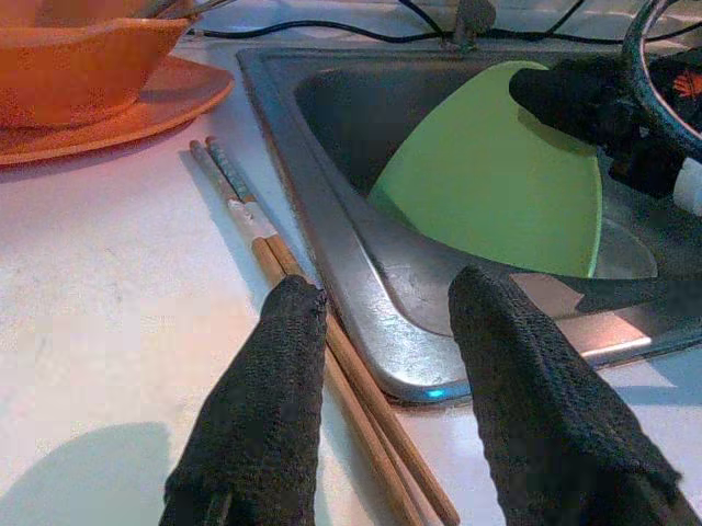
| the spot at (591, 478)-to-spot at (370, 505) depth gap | 5.7 centimetres |
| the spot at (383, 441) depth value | 12.2 centimetres |
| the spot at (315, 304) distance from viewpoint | 9.2 centimetres |
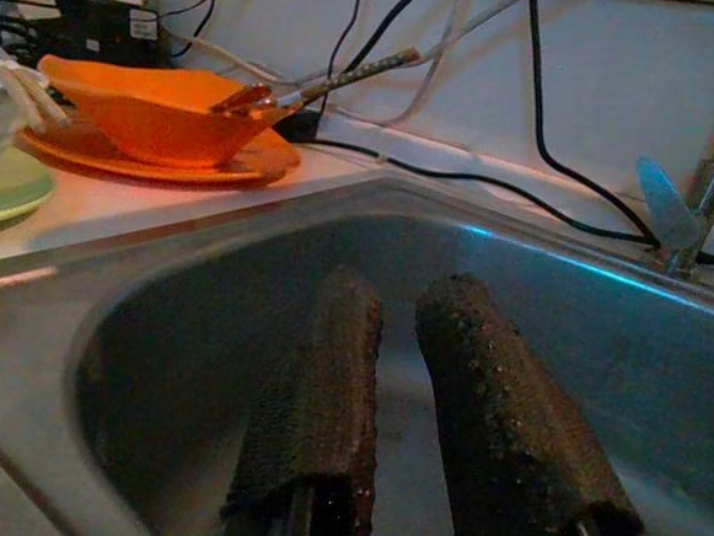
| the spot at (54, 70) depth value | 39.6 centimetres |
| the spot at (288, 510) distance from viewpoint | 5.7 centimetres |
